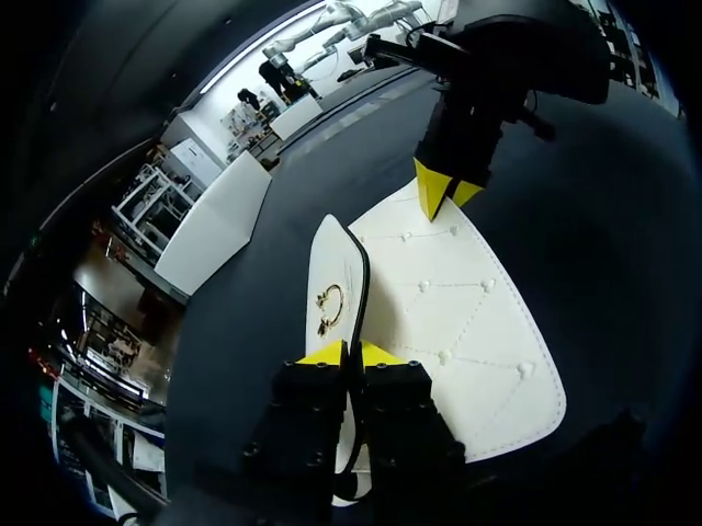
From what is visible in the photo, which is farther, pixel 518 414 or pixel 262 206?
pixel 262 206

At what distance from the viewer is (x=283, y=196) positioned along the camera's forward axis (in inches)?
21.57

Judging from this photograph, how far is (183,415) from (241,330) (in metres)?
0.237

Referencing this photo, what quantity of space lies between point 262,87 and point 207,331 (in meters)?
5.433

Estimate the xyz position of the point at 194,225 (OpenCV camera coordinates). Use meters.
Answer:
(-0.353, -0.082, 0.437)

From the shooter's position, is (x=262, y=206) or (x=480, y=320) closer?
(x=480, y=320)

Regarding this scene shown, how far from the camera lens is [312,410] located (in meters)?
0.067

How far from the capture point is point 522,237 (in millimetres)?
159

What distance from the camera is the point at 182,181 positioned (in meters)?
3.369

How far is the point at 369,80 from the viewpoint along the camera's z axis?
1286 millimetres

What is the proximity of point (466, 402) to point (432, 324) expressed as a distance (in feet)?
0.150

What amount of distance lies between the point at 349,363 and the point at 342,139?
61.1 cm

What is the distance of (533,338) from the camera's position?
7.3cm

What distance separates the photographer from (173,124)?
326.4 cm

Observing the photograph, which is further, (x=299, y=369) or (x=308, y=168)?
(x=308, y=168)

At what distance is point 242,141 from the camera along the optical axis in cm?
457.9

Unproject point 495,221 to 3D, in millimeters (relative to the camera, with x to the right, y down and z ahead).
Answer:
(135, -37, 185)

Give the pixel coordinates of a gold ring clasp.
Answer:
[330, 306]
